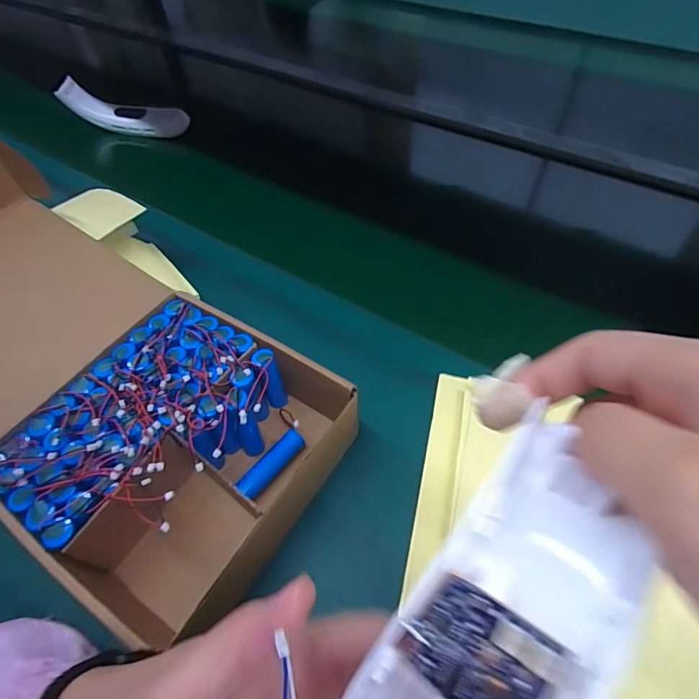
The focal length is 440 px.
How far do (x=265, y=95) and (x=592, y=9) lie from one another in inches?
36.28

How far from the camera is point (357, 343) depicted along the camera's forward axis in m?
0.43

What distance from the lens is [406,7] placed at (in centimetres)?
107.3

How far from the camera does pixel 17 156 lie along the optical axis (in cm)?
39.8

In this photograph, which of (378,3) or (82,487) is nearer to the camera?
(82,487)

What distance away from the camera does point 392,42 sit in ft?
3.50

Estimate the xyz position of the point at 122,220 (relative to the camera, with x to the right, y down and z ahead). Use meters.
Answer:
(-0.227, -0.129, 0.435)

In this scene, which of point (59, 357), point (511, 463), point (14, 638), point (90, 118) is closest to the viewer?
point (511, 463)

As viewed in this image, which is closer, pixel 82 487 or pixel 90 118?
pixel 82 487

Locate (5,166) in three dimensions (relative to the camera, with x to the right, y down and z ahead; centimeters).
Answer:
(-31.6, -16.8, 39.9)

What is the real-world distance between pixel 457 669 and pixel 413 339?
12.42 inches

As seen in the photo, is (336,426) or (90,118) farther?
(90,118)

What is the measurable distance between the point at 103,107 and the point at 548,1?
3.940 feet

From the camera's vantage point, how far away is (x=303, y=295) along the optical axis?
0.47 meters

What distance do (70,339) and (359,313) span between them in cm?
31.2

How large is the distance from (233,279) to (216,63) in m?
0.68

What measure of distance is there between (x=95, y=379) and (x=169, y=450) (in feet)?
0.26

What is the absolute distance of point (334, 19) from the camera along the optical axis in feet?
3.50

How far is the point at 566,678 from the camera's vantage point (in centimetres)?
10.2

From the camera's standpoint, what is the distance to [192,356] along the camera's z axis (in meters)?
0.35

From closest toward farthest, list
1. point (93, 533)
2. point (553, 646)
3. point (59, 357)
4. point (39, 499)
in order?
point (553, 646) → point (39, 499) → point (93, 533) → point (59, 357)

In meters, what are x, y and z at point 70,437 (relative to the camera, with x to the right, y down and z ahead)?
(-0.197, 0.062, 0.308)

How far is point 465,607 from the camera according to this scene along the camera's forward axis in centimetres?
11.5
